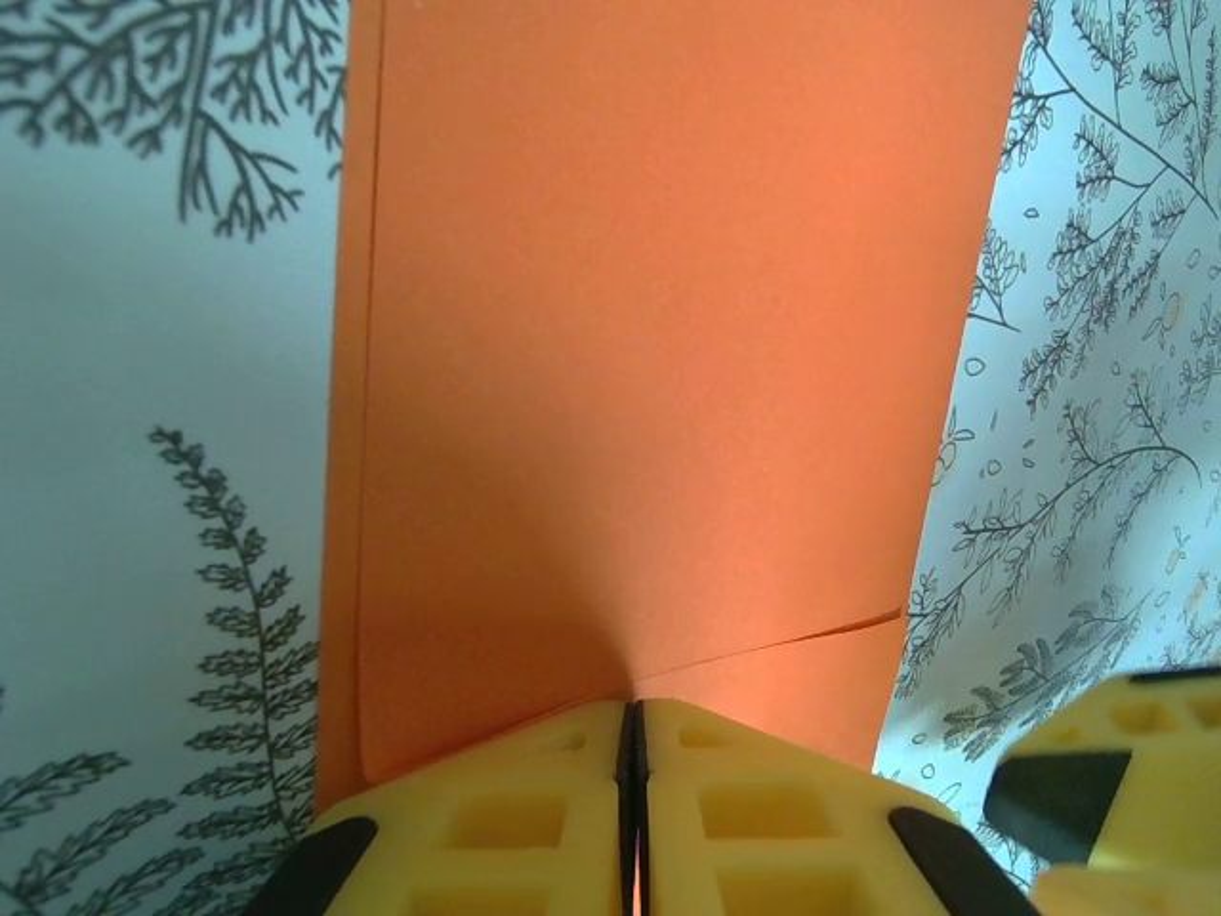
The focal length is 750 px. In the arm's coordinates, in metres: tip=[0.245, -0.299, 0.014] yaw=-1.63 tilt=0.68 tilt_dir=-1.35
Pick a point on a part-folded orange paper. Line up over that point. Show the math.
Part-folded orange paper: pixel (659, 243)
Going straight down, the gripper lands at: (625, 726)
Gap right in the picture ~ 0.004 m
Gap up in the picture ~ 0.059 m
Picture right, in the arm's axes = (cos(yaw), sin(yaw)) = (cos(-1.63), sin(-1.63)) = (-0.059, -0.998)
Picture up, in the arm's axes = (-sin(yaw), cos(yaw)) = (0.998, -0.059)
Move = gap right * picture right + gap up * picture up = 0.004 * (-0.059, -0.998) + 0.059 * (0.998, -0.059) = (0.059, -0.007) m
Target = tip + move = (0.245, -0.299) + (0.059, -0.007) = (0.304, -0.306) m
Distance to move = sqrt(0.059**2 + (-0.007)**2) = 0.059 m
Lined up already (within 0.02 m)? 0.059 >= 0.02, so no
